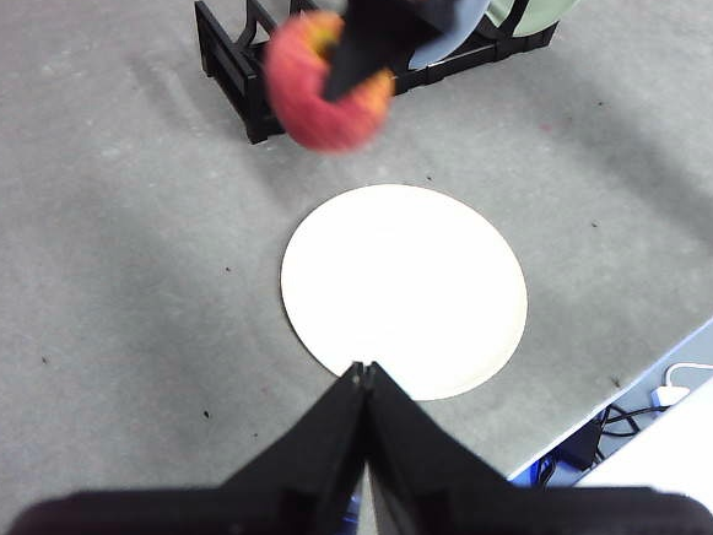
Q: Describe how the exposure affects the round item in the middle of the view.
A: It is overexposed, so its surface looks almost pure white with little visible detail.
Q: Determine whether the plate at <405, 291> or the apple at <318, 81> is closer to the camera. Tell me briefly.
A: Looks like the apple.
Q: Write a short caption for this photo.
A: A blurry red and yellow fruit-like object hovers above a grey surface near an empty pale plate and a black rack.
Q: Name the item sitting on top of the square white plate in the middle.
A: The white plate in the middle is round, not square, and nothing is resting on it.
